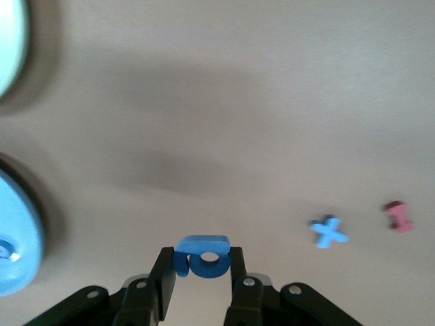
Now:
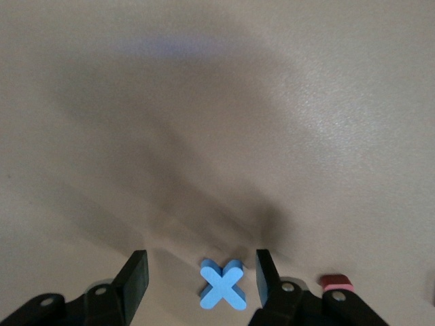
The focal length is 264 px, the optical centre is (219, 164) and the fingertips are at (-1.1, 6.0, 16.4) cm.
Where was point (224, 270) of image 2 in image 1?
[326, 223]
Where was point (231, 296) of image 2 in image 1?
[337, 236]
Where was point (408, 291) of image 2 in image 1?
out of view
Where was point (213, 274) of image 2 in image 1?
[320, 227]
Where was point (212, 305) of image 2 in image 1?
[328, 244]
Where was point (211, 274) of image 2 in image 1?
[318, 227]
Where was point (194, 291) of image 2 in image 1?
[310, 241]
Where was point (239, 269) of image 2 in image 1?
[334, 218]
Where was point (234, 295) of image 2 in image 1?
[339, 235]
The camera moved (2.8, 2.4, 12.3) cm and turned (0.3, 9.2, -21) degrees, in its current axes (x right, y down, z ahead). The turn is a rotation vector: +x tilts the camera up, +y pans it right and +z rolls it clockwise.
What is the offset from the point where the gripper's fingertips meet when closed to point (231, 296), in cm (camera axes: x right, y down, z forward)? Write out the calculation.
Match in image 1: (337, 236)
Lens distortion: small
With the camera's turn undone = (337, 236) rotated by (-0.3, -9.2, 21) degrees = (259, 262)
Disparity in y = 262 - 296 = -34 px
Pixels from centre = 262 - 164 = 98 px
Depth = (focal length × move down - pixels from centre × move ahead) / disparity = (264 × 2.4 - 98 × 12.3) / (-34) = (633.6 - 1205.4) / (-34) = -571.8 / (-34) = 16.8 cm
Right of the camera ≈ 0.8 cm
Down from the camera ≈ 8.5 cm
Offset = (right, down, depth) - fingertips = (0.8, 8.5, 16.8) - (-1.1, 6.0, 16.4) = (1.9, 2.5, 0.4) cm
Between the fingers? no
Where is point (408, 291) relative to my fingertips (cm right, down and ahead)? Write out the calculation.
Match in image 1: out of view, so can't triangulate
Depth by eye ≈ 15.9 cm
Right of the camera ≈ 11.5 cm
Down from the camera ≈ 7.8 cm
Offset = (right, down, depth) - fingertips = (11.5, 7.8, 15.9) - (-1.1, 6.0, 16.4) = (12.6, 1.8, -0.5) cm
Between the fingers? no
